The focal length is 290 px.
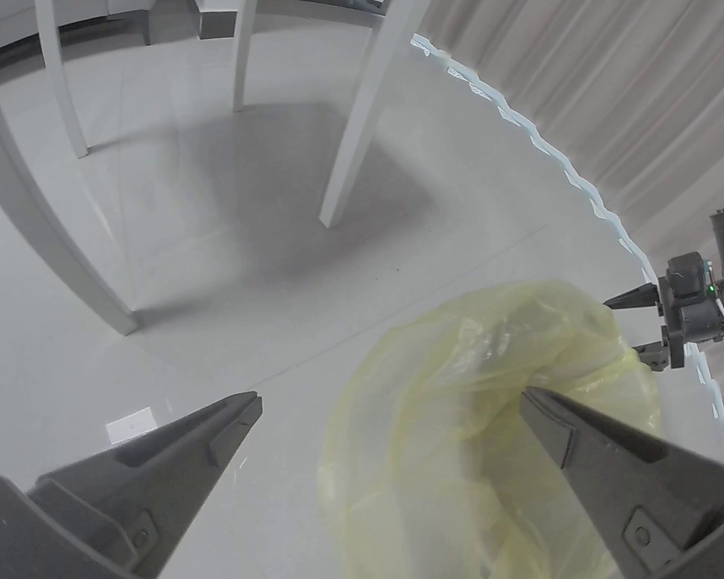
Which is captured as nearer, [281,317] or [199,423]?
[199,423]

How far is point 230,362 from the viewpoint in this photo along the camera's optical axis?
1.086ft

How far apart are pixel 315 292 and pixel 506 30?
151.1 centimetres

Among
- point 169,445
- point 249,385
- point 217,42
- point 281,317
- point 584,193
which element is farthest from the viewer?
point 584,193

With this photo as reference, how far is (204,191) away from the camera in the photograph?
1.385 feet

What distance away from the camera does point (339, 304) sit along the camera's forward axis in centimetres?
41.1

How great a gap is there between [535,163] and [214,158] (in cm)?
108.6

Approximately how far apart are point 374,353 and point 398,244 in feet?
0.666

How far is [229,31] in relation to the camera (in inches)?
26.40

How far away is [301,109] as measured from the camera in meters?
0.599

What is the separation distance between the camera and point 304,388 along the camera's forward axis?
346mm

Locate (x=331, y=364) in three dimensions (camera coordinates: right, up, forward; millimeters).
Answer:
(-40, -98, 369)

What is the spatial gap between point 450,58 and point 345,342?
161.3 centimetres

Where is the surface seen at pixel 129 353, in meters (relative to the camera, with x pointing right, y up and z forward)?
(-0.282, -0.084, 0.292)

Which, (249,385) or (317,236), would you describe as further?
(317,236)

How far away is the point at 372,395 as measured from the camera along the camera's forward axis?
0.362 meters

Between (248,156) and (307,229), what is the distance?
20.0cm

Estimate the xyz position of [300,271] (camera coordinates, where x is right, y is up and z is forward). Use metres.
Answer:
(-0.091, 0.026, 0.415)

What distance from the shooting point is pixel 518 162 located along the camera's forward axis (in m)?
0.859

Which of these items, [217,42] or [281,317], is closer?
[281,317]

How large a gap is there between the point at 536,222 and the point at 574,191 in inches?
19.55

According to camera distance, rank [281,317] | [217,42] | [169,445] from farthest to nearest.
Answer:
[217,42] > [281,317] > [169,445]

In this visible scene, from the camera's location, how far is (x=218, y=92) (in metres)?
0.544
